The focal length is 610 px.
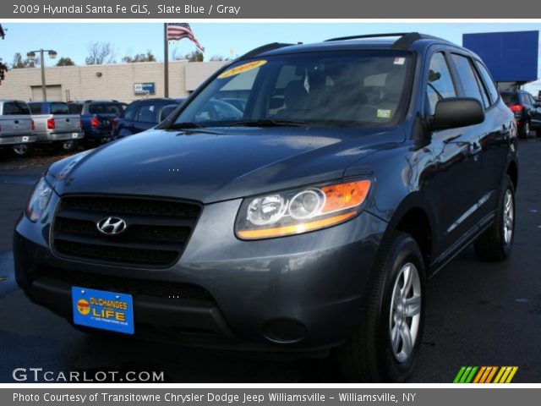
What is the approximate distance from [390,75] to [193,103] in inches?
56.7

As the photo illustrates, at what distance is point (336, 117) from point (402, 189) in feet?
2.62

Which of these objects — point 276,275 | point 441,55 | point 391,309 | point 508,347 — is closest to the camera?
point 276,275

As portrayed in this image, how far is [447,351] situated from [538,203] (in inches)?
223

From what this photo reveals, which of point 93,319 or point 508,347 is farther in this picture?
point 508,347

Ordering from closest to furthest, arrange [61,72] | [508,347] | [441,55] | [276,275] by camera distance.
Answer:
1. [276,275]
2. [508,347]
3. [441,55]
4. [61,72]

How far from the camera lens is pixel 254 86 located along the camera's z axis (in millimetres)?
4410

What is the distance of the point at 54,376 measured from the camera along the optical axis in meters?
3.22

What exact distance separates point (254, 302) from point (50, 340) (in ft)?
6.06

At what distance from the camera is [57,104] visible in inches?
792

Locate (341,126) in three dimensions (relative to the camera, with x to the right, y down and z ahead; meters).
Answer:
(0.40, -0.43, 3.46)

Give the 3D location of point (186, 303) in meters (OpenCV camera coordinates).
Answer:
(-0.35, 0.42, 2.55)

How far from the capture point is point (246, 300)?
246 cm

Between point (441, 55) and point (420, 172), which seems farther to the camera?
point (441, 55)

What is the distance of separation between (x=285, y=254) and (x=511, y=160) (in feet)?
11.8

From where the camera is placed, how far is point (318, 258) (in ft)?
8.03

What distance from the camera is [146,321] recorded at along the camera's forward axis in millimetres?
2613

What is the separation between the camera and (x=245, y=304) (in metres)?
2.46

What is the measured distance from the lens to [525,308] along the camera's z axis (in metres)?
4.20

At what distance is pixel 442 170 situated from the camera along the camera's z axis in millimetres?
3561

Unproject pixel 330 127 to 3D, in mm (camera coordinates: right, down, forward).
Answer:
(337, -428, 3439)

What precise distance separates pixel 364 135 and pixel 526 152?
14.7 metres
